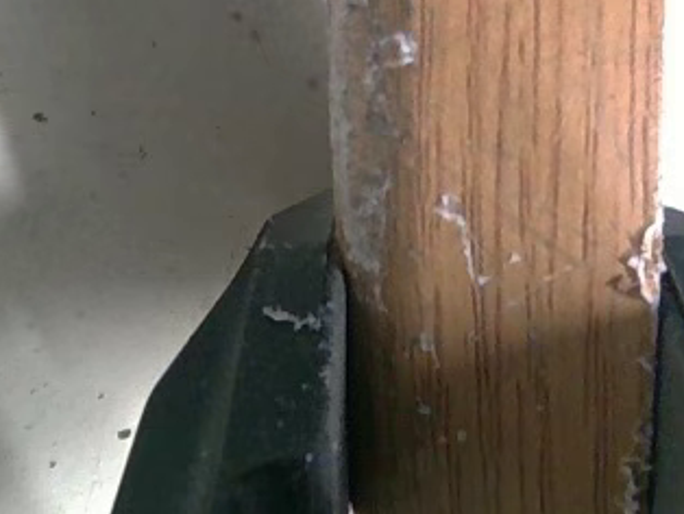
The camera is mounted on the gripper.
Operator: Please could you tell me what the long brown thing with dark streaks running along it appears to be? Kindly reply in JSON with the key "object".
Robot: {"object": "a piece of wood or wood-look material with a grain pattern"}
Operator: What's the depth of the light-wood rail at pixel (495,129) in this frame?
Robot: 6.3 centimetres
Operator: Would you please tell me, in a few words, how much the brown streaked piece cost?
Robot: Sorry, the photo can't show that.
Operator: Please report the distance between the lens and point (164,181).
Robot: 11.8 centimetres
Operator: Please tell me the depth of point (421,460) as seen from the camera.
Robot: 7.2 centimetres
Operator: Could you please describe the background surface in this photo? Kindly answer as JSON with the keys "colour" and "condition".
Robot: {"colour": "pale grey", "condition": "scattered with small dark specks"}
